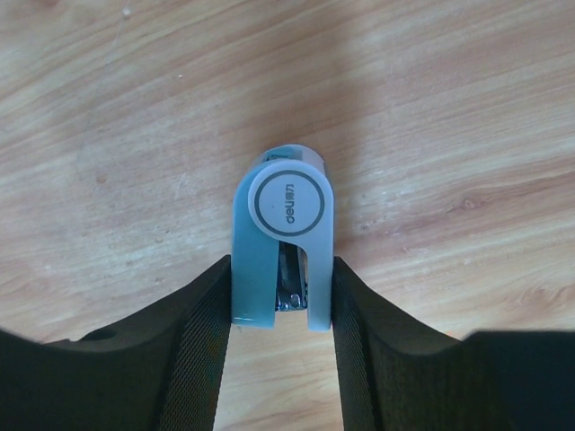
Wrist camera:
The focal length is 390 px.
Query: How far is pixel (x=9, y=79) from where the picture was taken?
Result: 13.2 cm
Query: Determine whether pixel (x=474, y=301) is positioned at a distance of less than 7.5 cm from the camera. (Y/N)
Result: N
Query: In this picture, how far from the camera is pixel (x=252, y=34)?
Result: 12.3 cm
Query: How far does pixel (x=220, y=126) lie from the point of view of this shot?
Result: 13.6 cm
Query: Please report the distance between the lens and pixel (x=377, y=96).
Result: 13.0 cm
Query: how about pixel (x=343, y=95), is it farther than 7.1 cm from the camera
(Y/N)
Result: Y
